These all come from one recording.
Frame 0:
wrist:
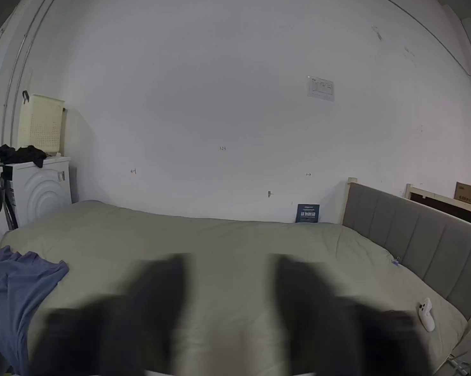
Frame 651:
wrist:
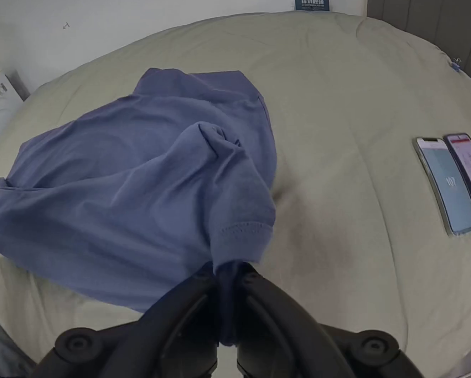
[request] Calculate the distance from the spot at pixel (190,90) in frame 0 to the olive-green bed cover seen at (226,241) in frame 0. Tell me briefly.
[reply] Looks like 0.962 metres.
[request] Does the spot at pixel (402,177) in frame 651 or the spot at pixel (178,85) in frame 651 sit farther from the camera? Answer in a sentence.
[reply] That would be the spot at pixel (178,85) in frame 651.
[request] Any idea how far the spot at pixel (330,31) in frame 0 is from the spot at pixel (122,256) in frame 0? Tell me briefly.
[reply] 1.997 metres or so.
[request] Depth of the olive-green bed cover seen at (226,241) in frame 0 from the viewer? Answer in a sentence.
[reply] I'd estimate 0.864 metres.
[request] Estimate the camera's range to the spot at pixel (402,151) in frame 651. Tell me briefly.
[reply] About 0.195 metres.
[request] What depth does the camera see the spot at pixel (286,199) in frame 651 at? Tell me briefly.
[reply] Estimated at 0.191 metres.
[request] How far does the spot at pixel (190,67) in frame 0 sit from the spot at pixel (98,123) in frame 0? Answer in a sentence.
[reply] It comes to 0.826 metres.
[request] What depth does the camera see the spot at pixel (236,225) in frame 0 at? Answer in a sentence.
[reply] It's 1.074 metres away.
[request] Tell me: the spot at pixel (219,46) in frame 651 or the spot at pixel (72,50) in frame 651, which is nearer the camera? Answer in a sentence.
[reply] It looks like the spot at pixel (219,46) in frame 651 is nearer.
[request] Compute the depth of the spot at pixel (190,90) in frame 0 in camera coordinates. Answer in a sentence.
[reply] The spot at pixel (190,90) in frame 0 sits about 1.067 metres away.
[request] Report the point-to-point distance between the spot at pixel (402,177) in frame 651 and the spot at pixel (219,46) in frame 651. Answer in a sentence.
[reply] It comes to 0.467 metres.
